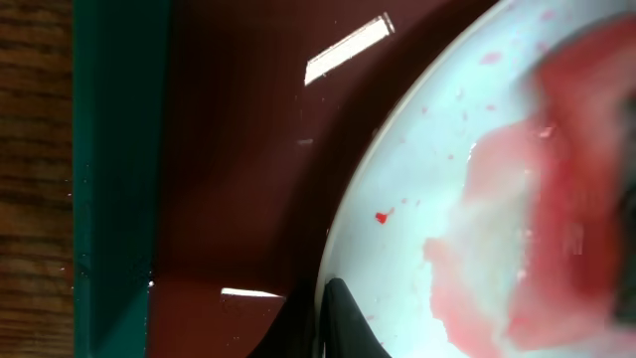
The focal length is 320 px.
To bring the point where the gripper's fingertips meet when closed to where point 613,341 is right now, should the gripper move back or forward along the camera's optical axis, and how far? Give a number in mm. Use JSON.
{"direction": "forward", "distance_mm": 27}

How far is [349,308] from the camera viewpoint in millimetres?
73

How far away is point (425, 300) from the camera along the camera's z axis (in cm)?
10.5

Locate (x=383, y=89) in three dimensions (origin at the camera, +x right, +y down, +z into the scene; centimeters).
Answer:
(1.7, -2.4, 8.4)

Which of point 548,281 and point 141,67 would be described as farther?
point 548,281

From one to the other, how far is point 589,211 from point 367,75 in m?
0.094

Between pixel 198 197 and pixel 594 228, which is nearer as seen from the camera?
pixel 198 197

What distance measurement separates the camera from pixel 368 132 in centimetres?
8.7

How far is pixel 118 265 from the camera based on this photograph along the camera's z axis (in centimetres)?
7.9

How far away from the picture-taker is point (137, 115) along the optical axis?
7.3 cm

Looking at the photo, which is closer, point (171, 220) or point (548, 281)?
point (171, 220)

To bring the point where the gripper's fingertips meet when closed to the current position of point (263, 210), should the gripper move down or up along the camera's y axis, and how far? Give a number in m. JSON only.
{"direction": "up", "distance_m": 0.025}

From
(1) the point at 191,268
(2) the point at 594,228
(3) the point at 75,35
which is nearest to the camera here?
(3) the point at 75,35

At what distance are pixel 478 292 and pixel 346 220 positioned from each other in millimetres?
58

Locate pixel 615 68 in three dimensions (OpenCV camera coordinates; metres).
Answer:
(0.089, -0.034, 0.096)

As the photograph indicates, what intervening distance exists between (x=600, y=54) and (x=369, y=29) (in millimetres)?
71

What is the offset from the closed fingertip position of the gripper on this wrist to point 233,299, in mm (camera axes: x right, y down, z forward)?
(-25, 2, 2)

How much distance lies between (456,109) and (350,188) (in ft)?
0.121

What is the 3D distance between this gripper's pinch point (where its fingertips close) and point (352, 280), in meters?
0.012

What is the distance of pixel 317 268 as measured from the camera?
0.095 meters

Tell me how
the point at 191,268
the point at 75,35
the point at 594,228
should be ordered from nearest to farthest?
the point at 75,35
the point at 191,268
the point at 594,228

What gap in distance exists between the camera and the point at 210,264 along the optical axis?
3.64 inches

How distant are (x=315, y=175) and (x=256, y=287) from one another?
0.127ft

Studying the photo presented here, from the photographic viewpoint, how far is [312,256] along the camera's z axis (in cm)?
9.4

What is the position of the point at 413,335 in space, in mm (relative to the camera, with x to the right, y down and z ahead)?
(32, 52, 108)

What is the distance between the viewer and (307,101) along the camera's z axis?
0.273 feet
